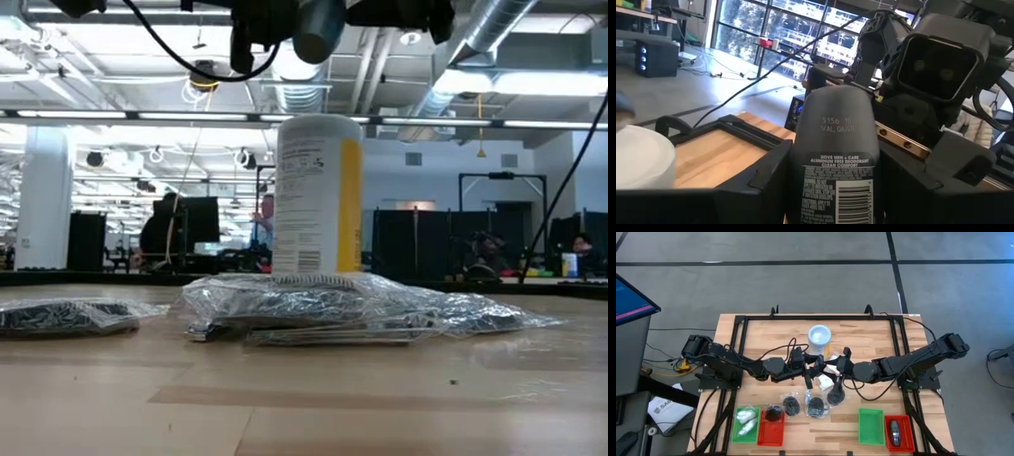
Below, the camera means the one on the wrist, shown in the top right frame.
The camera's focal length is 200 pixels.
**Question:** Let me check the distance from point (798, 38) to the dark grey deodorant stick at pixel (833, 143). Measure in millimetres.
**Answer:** 4675mm.

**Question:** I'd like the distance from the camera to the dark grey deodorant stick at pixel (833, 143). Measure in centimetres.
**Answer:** 8.2cm.

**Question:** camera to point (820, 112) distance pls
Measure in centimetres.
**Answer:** 9.1cm.

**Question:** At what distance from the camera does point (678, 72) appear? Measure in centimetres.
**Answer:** 343.7cm.

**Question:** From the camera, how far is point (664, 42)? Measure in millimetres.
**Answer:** 2991mm.

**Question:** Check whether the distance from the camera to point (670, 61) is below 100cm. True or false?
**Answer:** False.

